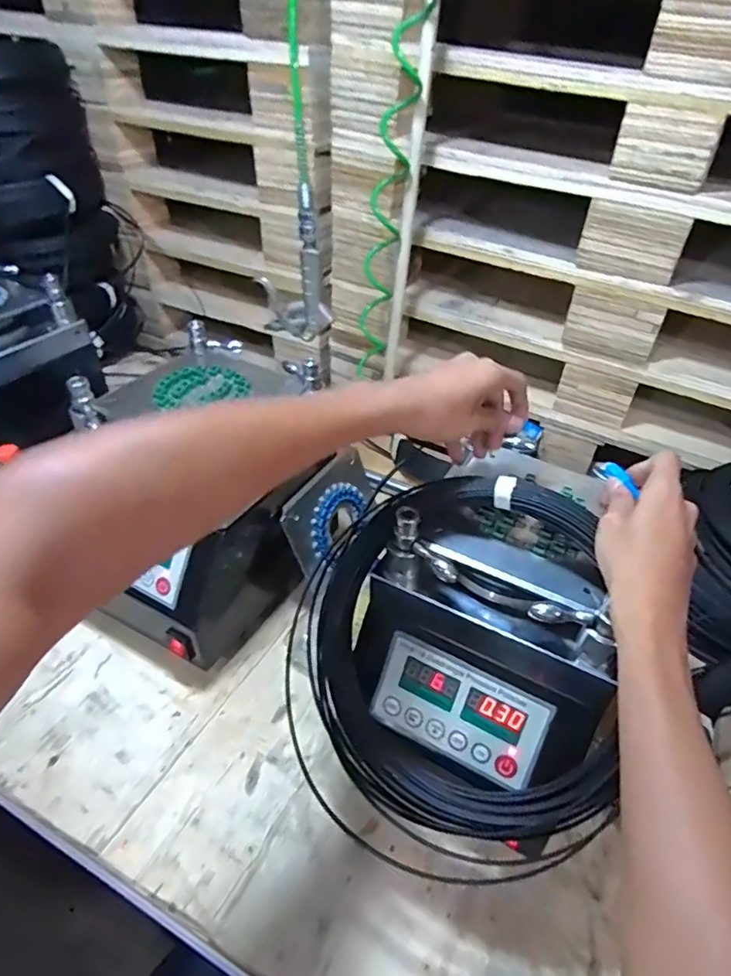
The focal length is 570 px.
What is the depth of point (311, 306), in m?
0.676
